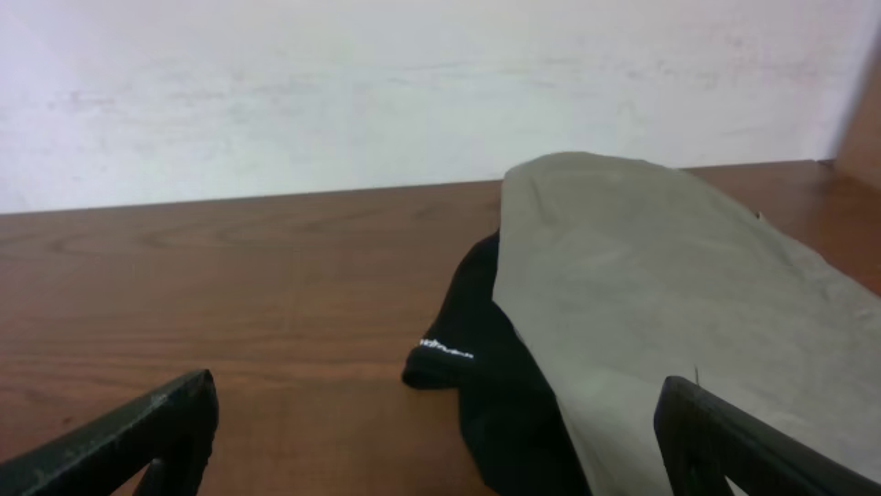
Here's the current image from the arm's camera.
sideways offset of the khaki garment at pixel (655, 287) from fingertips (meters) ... 0.153 right
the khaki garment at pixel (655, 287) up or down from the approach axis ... down
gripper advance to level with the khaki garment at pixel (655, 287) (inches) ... 8.0
